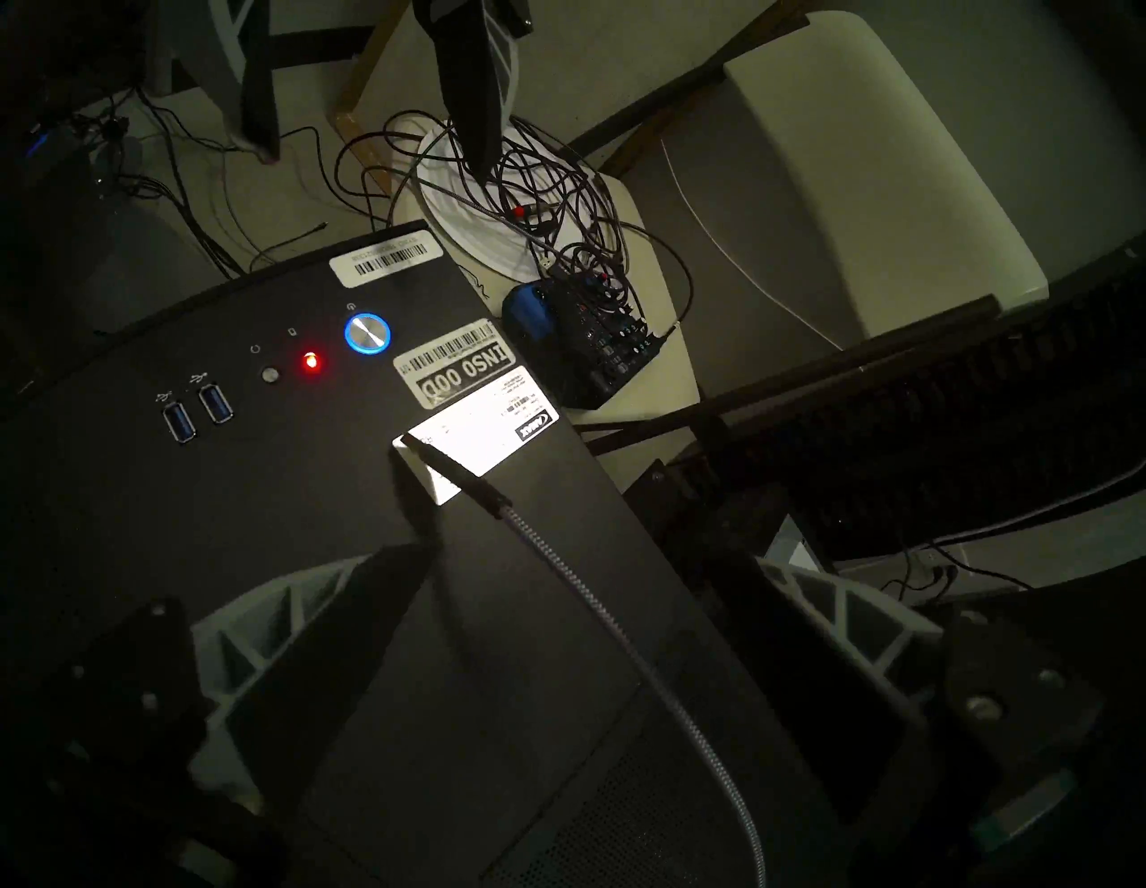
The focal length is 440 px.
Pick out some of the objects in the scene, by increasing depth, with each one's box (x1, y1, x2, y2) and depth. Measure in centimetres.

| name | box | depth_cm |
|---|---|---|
| white chair | [726, 12, 1048, 337] | 42.3 |
| white round plate | [417, 123, 591, 282] | 49.7 |
| black cable bundle | [334, 110, 693, 335] | 56.7 |

